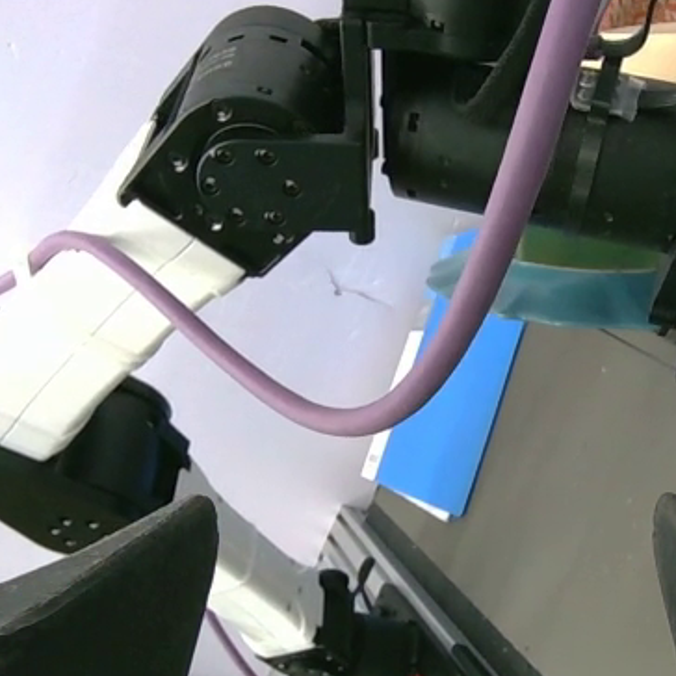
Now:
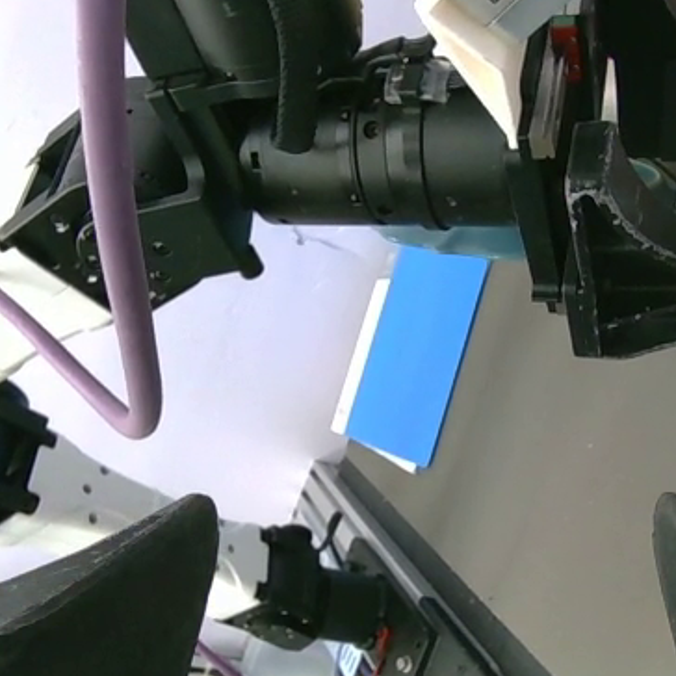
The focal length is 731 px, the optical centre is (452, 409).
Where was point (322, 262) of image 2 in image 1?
[357, 312]
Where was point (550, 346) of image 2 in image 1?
[588, 403]
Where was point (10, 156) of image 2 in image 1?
[69, 206]
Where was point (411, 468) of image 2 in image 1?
[443, 517]
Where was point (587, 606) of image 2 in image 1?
[627, 658]
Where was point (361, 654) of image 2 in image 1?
out of view
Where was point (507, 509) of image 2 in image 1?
[544, 560]
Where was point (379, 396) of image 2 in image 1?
[412, 444]
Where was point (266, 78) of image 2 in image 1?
moved
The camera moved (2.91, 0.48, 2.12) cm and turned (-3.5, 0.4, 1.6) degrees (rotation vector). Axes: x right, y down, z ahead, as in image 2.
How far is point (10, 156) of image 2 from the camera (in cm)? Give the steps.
Same point in image 1: (69, 206)
Lens distortion: too large to triangulate
Estimated depth ≈ 72.2 cm
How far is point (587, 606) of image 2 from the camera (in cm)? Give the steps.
Same point in image 1: (627, 658)
Lens distortion: small
Corrected for the turn = (627, 658) rotated by (3.5, -0.4, -1.6) degrees = (625, 604)
Disparity in x = 625 − 587 = 38 px
Pixels from centre = 625 − 452 = 173 px
Depth = (focal length × move right − pixels from centre × move ahead) ÷ disparity = (731 × 2.91 − 173 × 2.12) ÷ 38 = (2127.21 − 366.76) ÷ 38 = 1760.45 ÷ 38 = 46.3 cm
